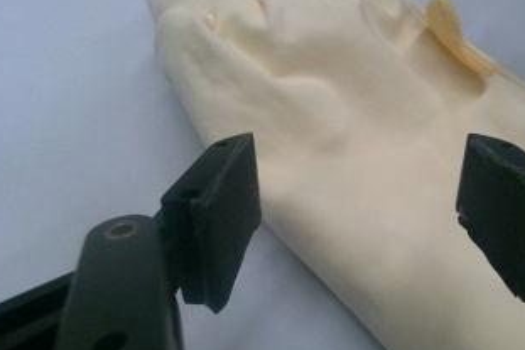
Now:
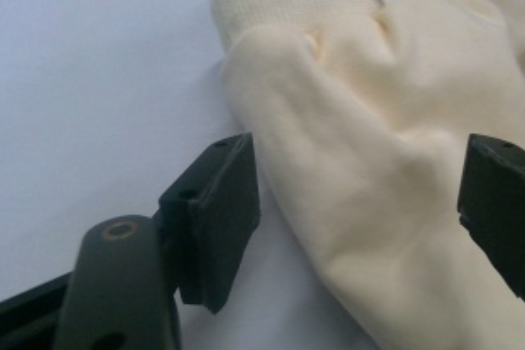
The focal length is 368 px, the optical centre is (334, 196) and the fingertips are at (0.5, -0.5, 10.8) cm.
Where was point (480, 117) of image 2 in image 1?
[341, 68]
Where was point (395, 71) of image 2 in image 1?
[267, 33]
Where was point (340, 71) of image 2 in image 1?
[230, 36]
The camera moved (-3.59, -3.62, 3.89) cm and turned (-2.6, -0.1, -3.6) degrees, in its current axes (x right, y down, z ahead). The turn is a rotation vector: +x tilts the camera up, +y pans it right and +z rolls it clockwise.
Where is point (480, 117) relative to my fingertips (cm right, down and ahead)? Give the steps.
In image 1: (341, 68)
Lens distortion: small
With the camera's turn undone = (341, 68) rotated by (2.6, 0.1, 3.6) degrees = (350, 50)
Parallax in x = 350 - 480 = -130 px
Pixels from centre = 350 - 334 = 16 px
Depth = (focal length · move right - pixels from centre · move ahead) / parallax = (368 · (-3.59) - 16 · 3.89) / (-130) = (-1321.12 - 62.24) / (-130) = -1383.36 / (-130) = 10.6 cm
Right of the camera = (x - centre x) · depth / focal length = (480 - 334) · 10.6 / 368 = 4.2 cm
Down from the camera = (y - centre y) · depth / focal length = (117 - 196) · 10.6 / 368 = -2.3 cm
From the fingertips = (right, down, depth) - fingertips = (4.2, -2.3, 10.6) - (0.5, -0.5, 10.8) = (3.7, -1.8, -0.2) cm
Would the fingertips close on that exact spot? maybe
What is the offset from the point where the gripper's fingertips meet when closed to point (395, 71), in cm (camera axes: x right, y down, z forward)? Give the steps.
In image 1: (267, 33)
Lens distortion: small
With the camera's turn undone = (267, 33) rotated by (2.6, 0.1, 3.6) degrees = (277, 9)
Parallax in x = 277 - 395 = -118 px
Pixels from centre = 277 - 334 = -57 px
Depth = (focal length · move right - pixels from centre · move ahead) / parallax = (368 · (-3.59) - (-57) · 3.89) / (-118) = (-1321.12 - (-221.73)) / (-118) = -1099.39 / (-118) = 9.3 cm
Right of the camera = (x - centre x) · depth / focal length = (395 - 334) · 9.3 / 368 = 1.5 cm
Down from the camera = (y - centre y) · depth / focal length = (71 - 196) · 9.3 / 368 = -3.2 cm
From the fingertips = (right, down, depth) - fingertips = (1.5, -3.2, 9.3) - (0.5, -0.5, 10.8) = (1.0, -2.7, -1.5) cm
Would the fingertips close on that exact spot? no
